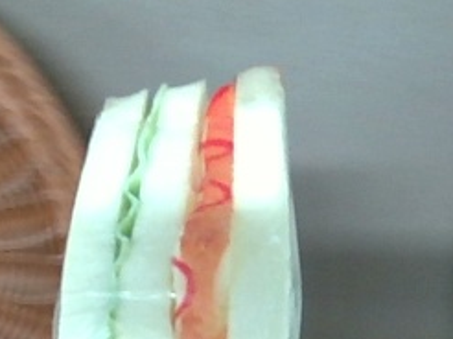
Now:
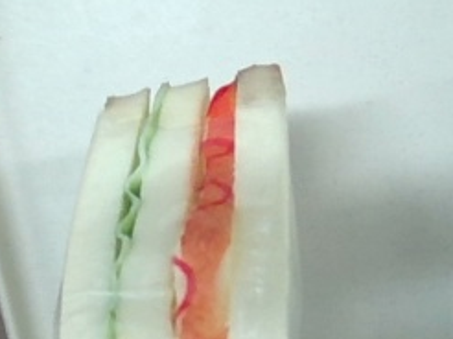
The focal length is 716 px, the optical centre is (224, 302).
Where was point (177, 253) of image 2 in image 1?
moved
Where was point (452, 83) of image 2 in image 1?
out of view
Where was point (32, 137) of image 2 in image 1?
out of view
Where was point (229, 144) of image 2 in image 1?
moved
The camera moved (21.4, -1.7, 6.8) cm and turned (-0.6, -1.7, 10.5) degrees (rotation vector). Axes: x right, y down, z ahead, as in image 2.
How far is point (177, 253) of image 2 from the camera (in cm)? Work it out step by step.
Match in image 1: it moved, so can't triangulate
Depth by eye ≈ 15.7 cm
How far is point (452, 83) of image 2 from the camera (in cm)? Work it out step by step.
Match in image 1: out of view, so can't triangulate
Depth by eye ≈ 23.7 cm
